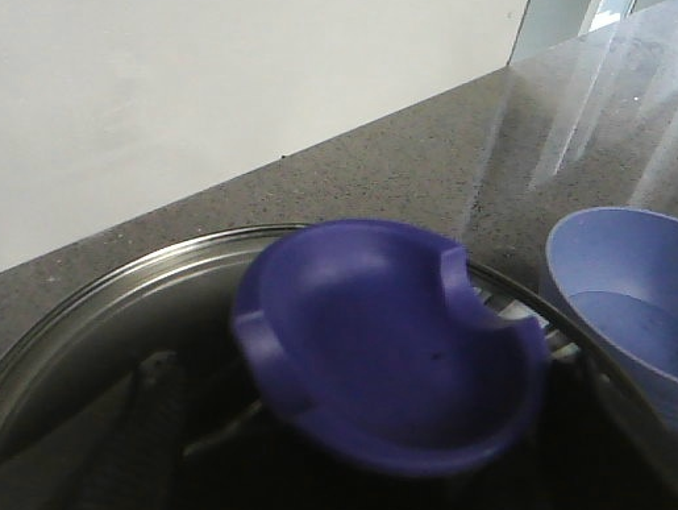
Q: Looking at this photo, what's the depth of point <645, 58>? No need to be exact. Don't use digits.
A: Eighty centimetres
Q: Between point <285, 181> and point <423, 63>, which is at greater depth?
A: Point <423, 63>
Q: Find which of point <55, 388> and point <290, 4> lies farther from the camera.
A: Point <290, 4>
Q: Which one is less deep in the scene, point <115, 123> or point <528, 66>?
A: Point <115, 123>
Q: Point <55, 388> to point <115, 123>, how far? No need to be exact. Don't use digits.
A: Twenty-four centimetres
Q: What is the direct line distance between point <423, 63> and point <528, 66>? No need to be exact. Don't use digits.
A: Eighteen centimetres
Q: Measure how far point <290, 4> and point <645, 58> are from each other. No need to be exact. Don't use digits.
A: Fifty-seven centimetres
